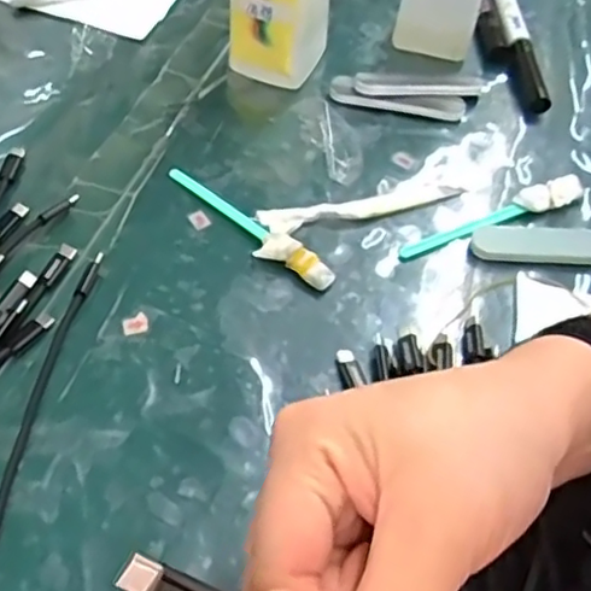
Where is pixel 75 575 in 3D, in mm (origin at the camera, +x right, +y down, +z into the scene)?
(-90, 113, 298)

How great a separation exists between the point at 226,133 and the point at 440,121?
139mm

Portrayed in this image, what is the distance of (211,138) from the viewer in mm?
441

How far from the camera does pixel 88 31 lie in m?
0.490

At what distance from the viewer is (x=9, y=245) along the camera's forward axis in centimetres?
38.6

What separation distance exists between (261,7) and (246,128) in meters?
0.074

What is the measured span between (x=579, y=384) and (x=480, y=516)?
65mm

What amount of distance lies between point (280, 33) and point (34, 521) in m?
0.302

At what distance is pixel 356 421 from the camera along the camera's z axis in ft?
0.635

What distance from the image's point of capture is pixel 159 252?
39.0cm

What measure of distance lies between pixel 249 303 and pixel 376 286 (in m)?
0.068

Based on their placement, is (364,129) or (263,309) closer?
(263,309)

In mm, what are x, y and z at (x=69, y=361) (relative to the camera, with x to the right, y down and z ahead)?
(-111, 32, 350)

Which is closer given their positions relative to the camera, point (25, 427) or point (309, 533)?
point (309, 533)

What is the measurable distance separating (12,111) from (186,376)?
0.751ft

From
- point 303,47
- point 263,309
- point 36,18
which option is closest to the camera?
point 263,309

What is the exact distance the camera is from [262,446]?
1.083 ft

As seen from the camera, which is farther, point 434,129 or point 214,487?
point 434,129

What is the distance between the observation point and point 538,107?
45.9cm

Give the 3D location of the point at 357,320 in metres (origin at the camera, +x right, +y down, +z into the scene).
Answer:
(0.031, 0.012, 0.372)

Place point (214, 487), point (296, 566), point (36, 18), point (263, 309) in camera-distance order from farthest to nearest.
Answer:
point (36, 18)
point (263, 309)
point (214, 487)
point (296, 566)

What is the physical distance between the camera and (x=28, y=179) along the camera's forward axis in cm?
41.2

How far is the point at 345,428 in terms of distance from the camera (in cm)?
19.3
